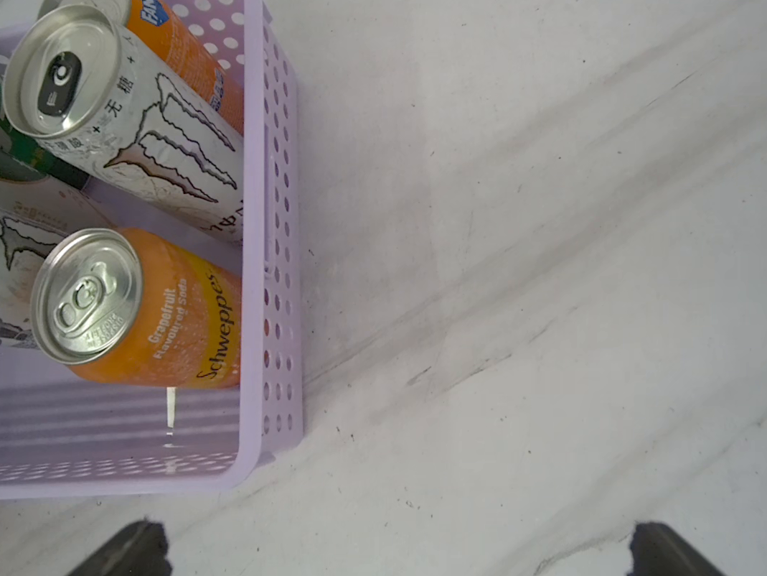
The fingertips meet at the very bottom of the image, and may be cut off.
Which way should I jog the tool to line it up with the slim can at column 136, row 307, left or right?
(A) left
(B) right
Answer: A
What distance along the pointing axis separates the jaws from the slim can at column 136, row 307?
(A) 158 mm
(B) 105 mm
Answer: B
